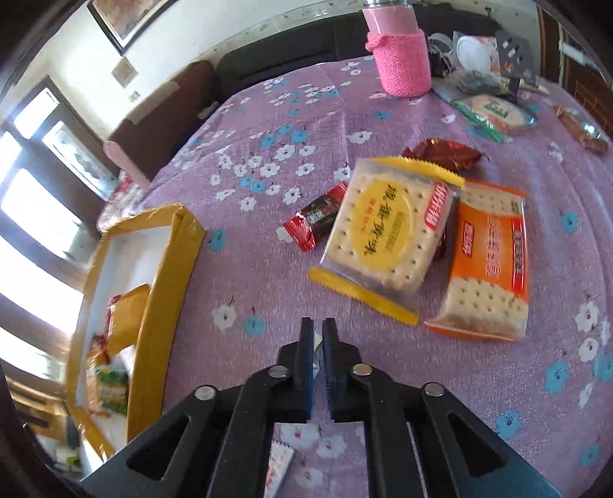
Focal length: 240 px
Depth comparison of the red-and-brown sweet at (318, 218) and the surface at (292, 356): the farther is the red-and-brown sweet at (318, 218).
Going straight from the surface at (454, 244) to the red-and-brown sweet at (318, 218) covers 10.0 cm.
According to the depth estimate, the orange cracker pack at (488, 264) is 11.5 cm from the camera.
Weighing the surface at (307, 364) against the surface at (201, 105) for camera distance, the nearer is the surface at (307, 364).
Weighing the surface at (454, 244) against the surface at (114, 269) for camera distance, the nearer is the surface at (454, 244).
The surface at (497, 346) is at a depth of 10.7 cm.
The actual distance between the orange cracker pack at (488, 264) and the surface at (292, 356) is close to 12.3 cm.
